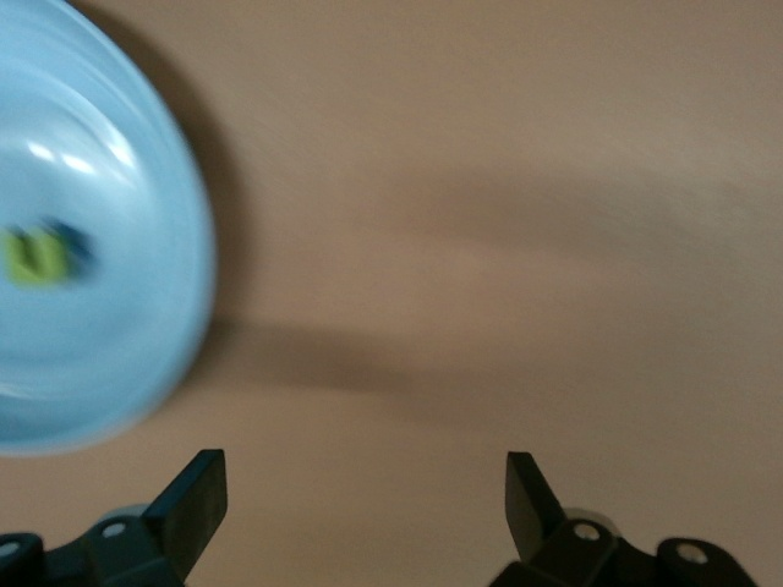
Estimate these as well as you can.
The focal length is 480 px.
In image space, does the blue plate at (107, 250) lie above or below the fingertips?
above
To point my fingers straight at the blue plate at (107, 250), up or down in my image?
up
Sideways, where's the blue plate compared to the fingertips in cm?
left: 12.0
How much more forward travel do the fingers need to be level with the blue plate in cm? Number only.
5.6
